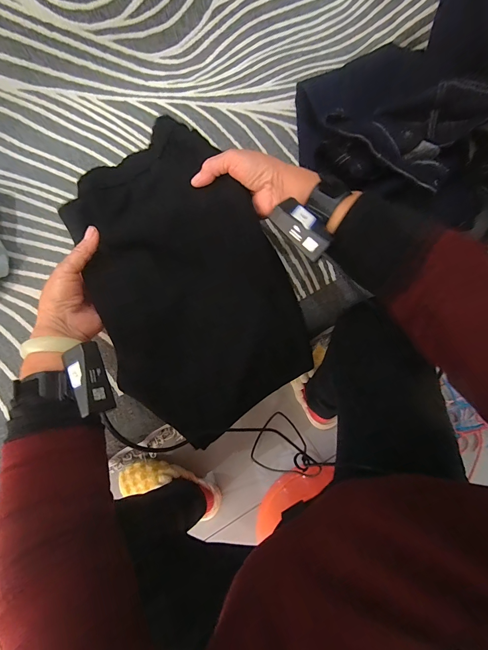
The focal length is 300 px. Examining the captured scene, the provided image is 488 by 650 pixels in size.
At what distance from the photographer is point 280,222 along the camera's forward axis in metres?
0.313

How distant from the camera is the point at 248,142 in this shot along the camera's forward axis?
19.94 inches

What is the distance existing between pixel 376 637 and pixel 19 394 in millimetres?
326

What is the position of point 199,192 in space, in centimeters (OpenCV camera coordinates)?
(-5.6, -16.5, 37.6)

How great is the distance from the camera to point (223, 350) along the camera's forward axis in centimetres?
42.8

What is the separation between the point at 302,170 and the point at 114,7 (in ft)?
1.467

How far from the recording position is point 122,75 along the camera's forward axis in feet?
1.693

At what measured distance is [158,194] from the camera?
396 millimetres

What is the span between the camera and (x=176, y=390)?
16.43 inches

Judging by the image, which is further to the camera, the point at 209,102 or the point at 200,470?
the point at 200,470

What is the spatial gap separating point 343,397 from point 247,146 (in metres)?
0.442

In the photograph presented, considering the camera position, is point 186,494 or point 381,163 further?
point 186,494

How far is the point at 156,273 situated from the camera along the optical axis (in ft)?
1.340

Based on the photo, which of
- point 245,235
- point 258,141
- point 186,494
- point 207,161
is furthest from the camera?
point 186,494

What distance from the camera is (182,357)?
16.57 inches

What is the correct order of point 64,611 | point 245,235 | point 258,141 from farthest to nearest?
point 258,141
point 245,235
point 64,611

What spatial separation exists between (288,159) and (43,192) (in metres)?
0.404

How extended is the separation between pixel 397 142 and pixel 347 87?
0.483 ft

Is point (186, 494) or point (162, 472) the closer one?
point (186, 494)

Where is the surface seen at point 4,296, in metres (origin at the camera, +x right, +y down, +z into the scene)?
(-0.368, -0.044, 0.464)

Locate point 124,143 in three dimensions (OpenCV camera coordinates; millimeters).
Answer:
(-199, -302, 503)

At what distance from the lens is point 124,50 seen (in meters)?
0.506

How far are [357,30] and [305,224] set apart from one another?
0.506 metres
